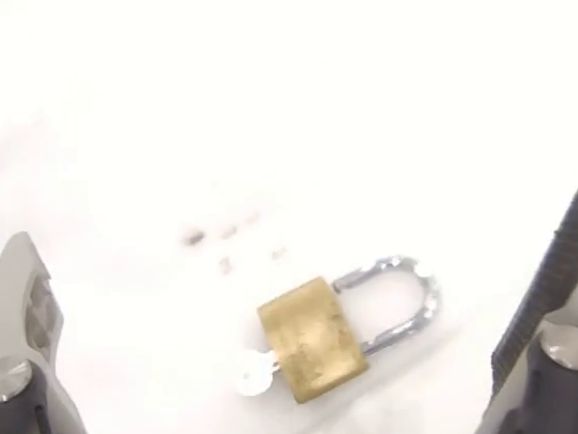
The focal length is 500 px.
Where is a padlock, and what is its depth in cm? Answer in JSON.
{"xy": [316, 353], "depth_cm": 20.8}
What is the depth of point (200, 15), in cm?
34.0
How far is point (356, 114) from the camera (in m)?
0.27
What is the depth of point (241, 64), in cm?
31.1
